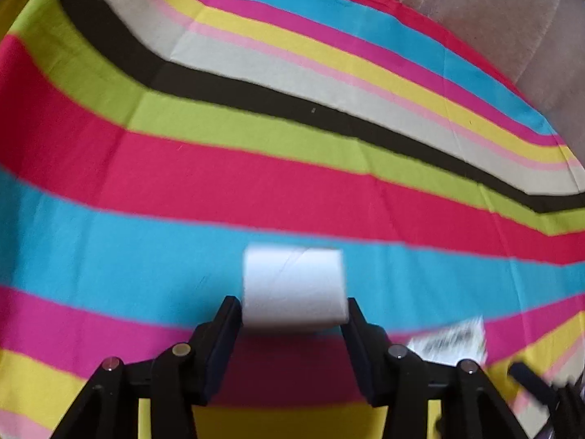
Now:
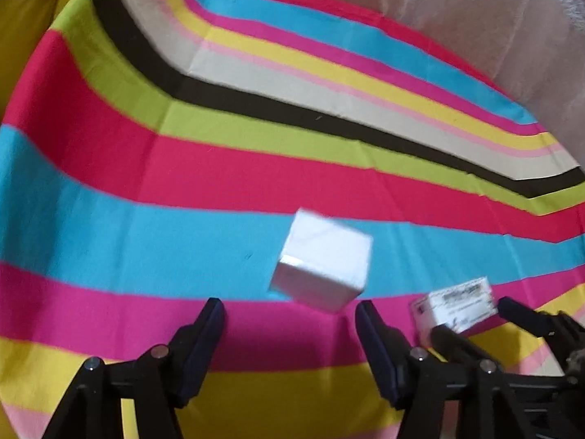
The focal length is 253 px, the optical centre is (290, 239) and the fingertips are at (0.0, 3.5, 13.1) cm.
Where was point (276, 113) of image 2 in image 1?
[265, 104]
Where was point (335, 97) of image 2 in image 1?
[336, 88]
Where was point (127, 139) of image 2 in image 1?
[91, 138]
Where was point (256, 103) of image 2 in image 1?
[243, 92]
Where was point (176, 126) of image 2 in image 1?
[147, 120]
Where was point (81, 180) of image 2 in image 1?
[40, 187]
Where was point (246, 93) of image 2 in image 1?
[233, 80]
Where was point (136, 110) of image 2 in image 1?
[104, 105]
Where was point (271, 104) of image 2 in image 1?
[261, 94]
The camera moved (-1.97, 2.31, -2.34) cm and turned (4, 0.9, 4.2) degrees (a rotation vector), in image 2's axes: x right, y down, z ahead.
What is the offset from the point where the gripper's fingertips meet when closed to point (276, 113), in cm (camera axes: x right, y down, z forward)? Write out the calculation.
Same point in image 1: (265, 104)
Lens distortion: too large to triangulate
Depth: about 22.8 cm
Right of the camera: about -1.4 cm
Down from the camera: about -12.4 cm
From the fingertips = (right, down, depth) - fingertips = (-1.4, -12.4, 22.8) - (0.0, 3.5, 13.1) = (-1.4, -15.9, 9.7) cm
Between the fingers? no
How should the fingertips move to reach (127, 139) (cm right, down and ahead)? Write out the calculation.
Same point in image 1: (91, 138)
Lens distortion: too large to triangulate
Depth: about 14.2 cm
Right of the camera: about -11.6 cm
Down from the camera: about -7.1 cm
From the fingertips = (right, down, depth) - fingertips = (-11.6, -7.1, 14.2) - (0.0, 3.5, 13.1) = (-11.6, -10.6, 1.1) cm
Between the fingers? no
